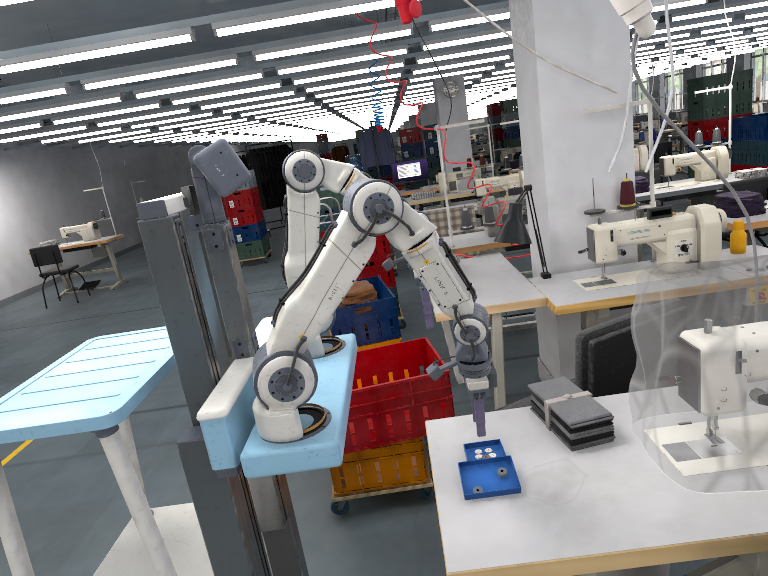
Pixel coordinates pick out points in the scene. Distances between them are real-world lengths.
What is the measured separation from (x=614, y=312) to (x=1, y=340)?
6.626 meters

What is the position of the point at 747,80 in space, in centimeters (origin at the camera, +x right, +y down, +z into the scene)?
(443.7, -253.3, 663.9)

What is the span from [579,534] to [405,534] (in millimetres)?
1308

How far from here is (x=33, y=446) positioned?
3.469 m

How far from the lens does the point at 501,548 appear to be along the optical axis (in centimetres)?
100.5

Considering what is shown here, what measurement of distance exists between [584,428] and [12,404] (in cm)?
119.1

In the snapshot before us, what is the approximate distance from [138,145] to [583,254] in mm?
13627

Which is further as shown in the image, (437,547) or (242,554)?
(437,547)

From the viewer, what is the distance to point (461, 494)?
46.11 inches

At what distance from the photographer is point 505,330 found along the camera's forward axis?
4100mm

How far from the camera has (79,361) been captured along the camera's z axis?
1232mm

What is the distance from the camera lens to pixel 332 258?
2.974 feet

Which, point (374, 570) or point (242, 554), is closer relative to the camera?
point (242, 554)

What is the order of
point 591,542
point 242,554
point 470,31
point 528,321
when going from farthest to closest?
point 470,31
point 528,321
point 242,554
point 591,542

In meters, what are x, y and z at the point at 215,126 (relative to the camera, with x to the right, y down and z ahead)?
(-3.311, -3.174, 10.689)

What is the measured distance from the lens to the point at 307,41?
410.0 centimetres

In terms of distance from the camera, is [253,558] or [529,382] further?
[529,382]

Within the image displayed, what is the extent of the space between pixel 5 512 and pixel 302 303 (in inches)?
26.39

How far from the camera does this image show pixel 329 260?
0.906 meters

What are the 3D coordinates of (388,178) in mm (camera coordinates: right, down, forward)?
(81, -1963, 9752)

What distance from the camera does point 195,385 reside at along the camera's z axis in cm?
103.7

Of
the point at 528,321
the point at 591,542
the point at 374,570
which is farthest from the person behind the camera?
the point at 528,321

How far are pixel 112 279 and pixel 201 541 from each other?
29.006 ft
